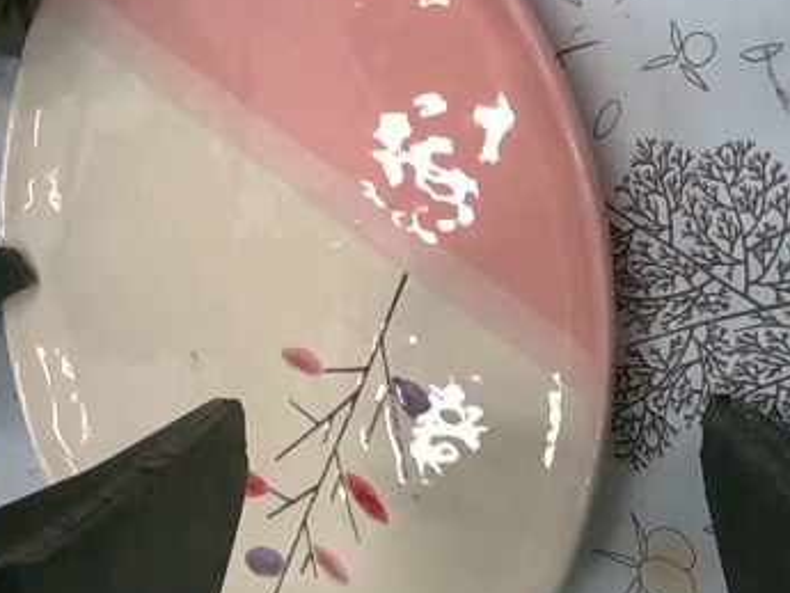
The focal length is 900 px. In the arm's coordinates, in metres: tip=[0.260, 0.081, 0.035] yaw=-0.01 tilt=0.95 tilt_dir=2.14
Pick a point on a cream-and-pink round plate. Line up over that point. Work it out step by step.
Cream-and-pink round plate: pixel (296, 191)
Spot straight below the gripper: (542, 397)
Gap right in the picture ≈ -0.064 m
Gap up in the picture ≈ 0.037 m
Picture right, in the arm's axes = (cos(yaw), sin(yaw)) = (cos(-0.01), sin(-0.01)) = (1.000, -0.010)
Picture up, in the arm's axes = (-sin(yaw), cos(yaw)) = (0.010, 1.000)
Move = gap right × picture right + gap up × picture up = -0.064 × (1.000, -0.010) + 0.037 × (0.010, 1.000) = (-0.064, 0.038) m
Target = tip + move = (0.260, 0.081) + (-0.064, 0.038) = (0.196, 0.119) m
Distance to move = √((-0.064)² + 0.038²) = 0.074 m
Lined up to begin with (within 0.02 m)? 0.074 ≥ 0.02, so no
